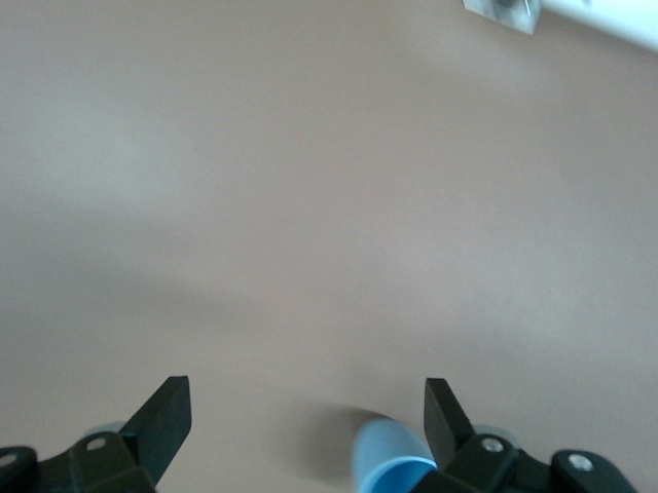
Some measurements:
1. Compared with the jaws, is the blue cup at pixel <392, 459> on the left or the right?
right
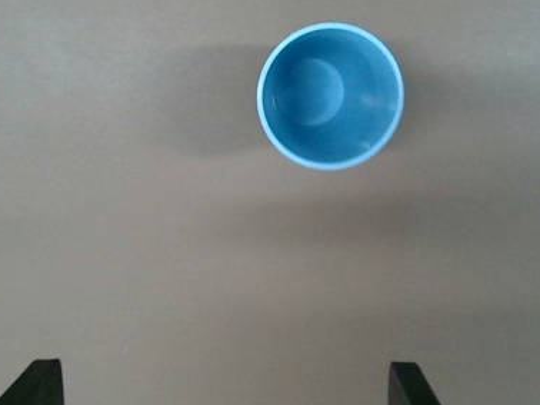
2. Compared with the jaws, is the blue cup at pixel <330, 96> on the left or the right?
right
